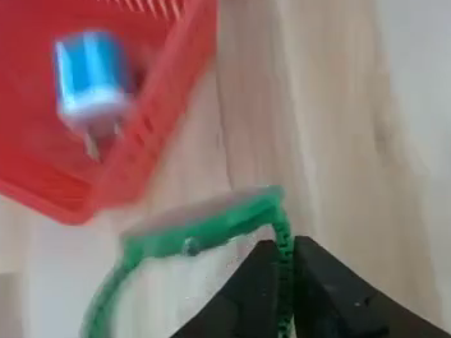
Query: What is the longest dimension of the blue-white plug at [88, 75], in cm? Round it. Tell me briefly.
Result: The length of the blue-white plug at [88, 75] is about 5 centimeters.
